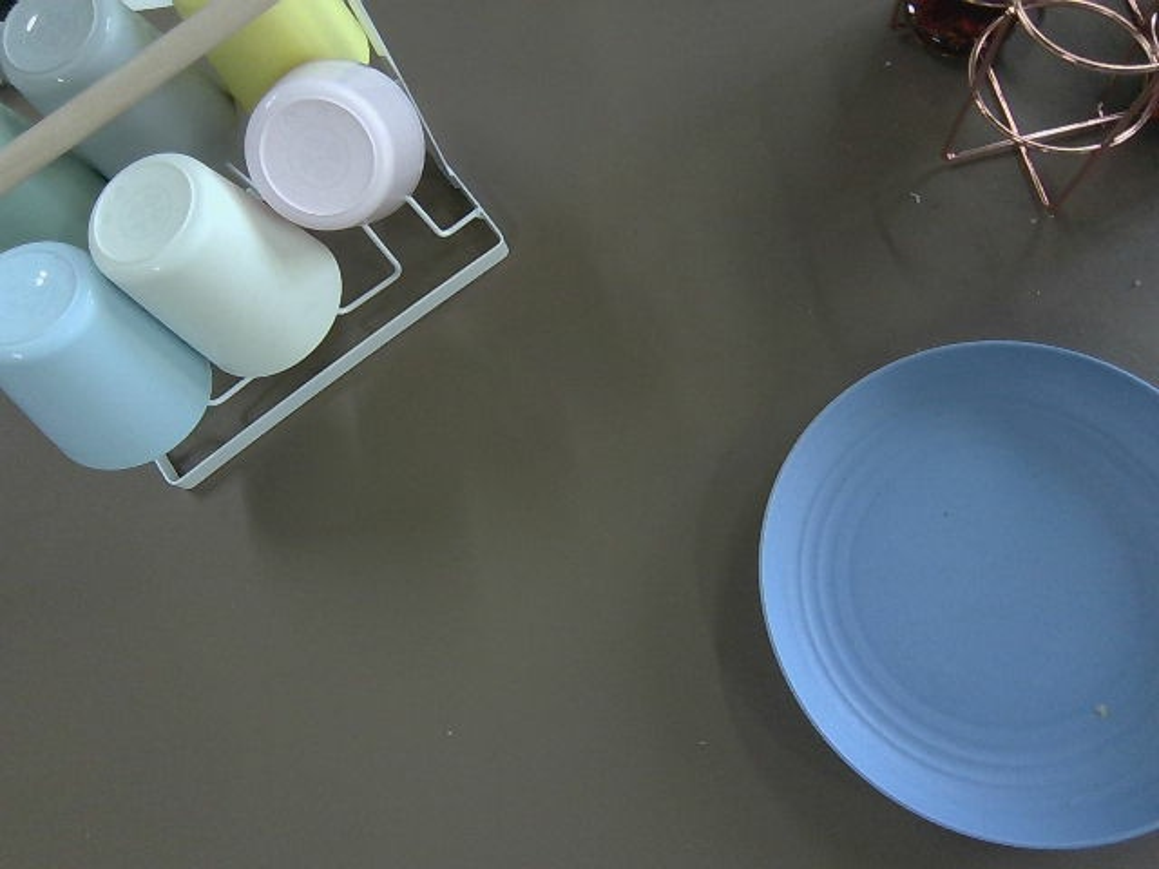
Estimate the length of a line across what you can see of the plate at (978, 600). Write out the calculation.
Physical size ≈ 22.1 cm
Opposite edges: (958, 344), (958, 831)
Size in the image = 831 − 344 = 487 px
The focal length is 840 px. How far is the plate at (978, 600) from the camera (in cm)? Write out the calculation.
Depth = focal length × physical size / size in the image = 840 × 22.1 / 487 = 38.1 cm
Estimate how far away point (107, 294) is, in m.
0.341
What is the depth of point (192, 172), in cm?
33.5
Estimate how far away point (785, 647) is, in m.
0.390
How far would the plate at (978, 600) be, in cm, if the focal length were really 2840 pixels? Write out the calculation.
Depth = focal length × physical size / size in the image = 2840 × 22.1 / 487 = 128.9 cm
